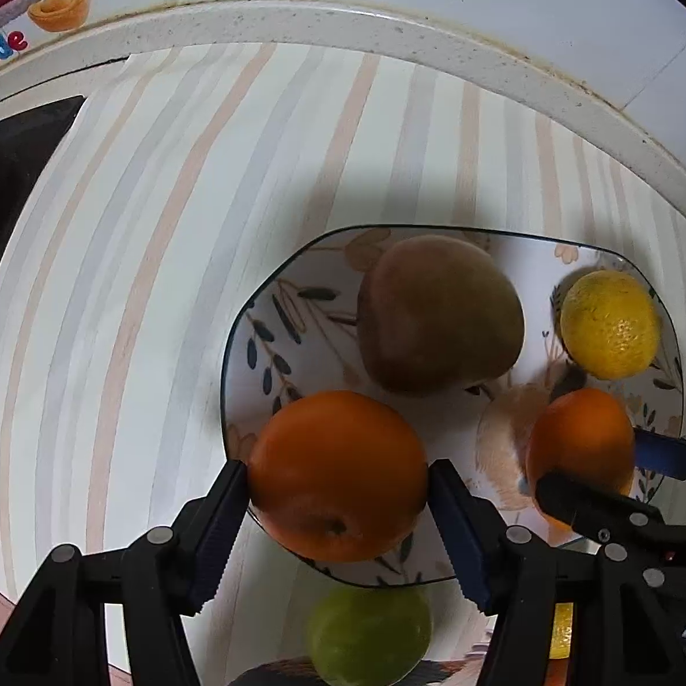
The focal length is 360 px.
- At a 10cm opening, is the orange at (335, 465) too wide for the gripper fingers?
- no
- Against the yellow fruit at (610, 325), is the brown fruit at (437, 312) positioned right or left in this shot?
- left
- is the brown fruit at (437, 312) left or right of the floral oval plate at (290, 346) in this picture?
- right
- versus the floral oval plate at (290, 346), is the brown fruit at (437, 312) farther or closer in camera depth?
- closer
